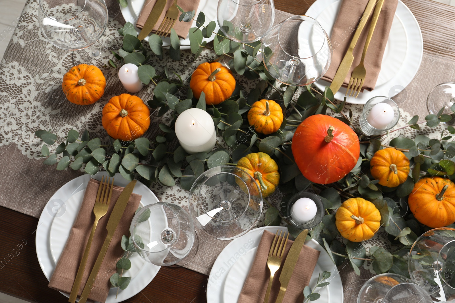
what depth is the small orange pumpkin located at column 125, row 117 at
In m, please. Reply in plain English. Around 0.704 meters.
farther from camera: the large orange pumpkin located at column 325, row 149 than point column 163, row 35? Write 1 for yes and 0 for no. 0
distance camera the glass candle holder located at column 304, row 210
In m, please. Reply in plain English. It's roughly 0.669 meters from the lens.
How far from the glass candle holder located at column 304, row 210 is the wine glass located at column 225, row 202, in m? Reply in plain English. Approximately 0.142 meters.
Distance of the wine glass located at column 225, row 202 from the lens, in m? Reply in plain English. About 0.619 meters from the camera.
